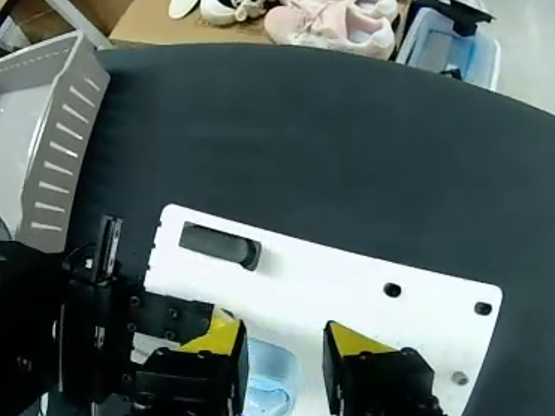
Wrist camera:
[request] pixel (461, 382) further from lens than pixel (371, 374)
Return a boolean.
[reply] true
[request] Determine whether pixel (96, 335) or pixel (323, 312) is closer to the camera.
[reply] pixel (96, 335)
[request] Guess how far pixel (162, 292) is from the lens. Report lengths in inches.
[reply] 10.0
[request] camera to pixel (340, 307) longer than camera to pixel (118, 102)? Return a boolean.
[reply] false
